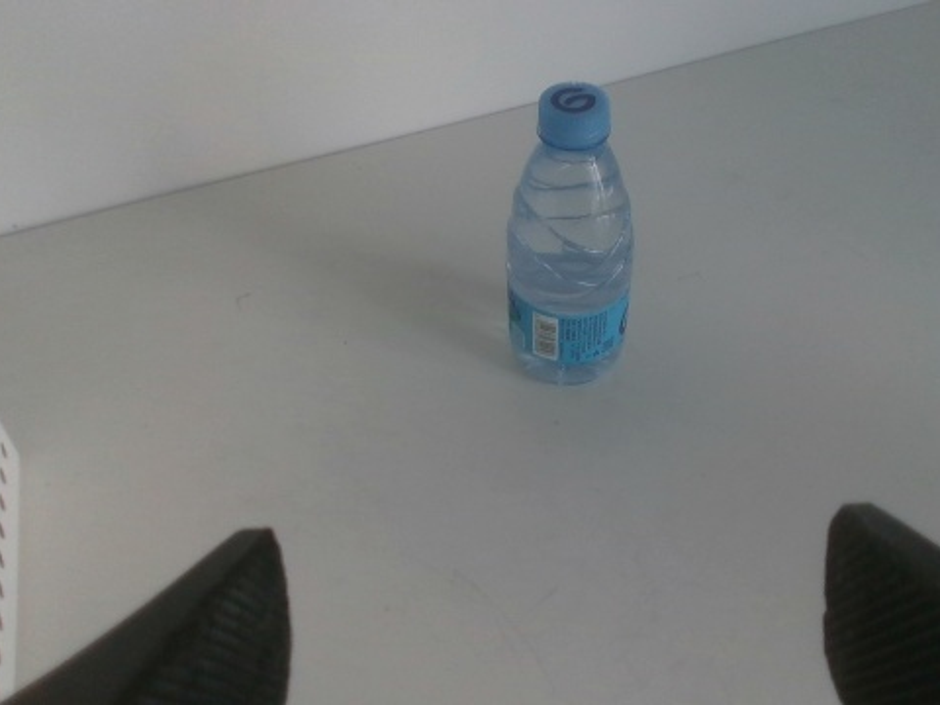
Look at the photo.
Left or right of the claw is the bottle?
right
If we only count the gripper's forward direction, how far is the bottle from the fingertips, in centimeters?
30.1 cm
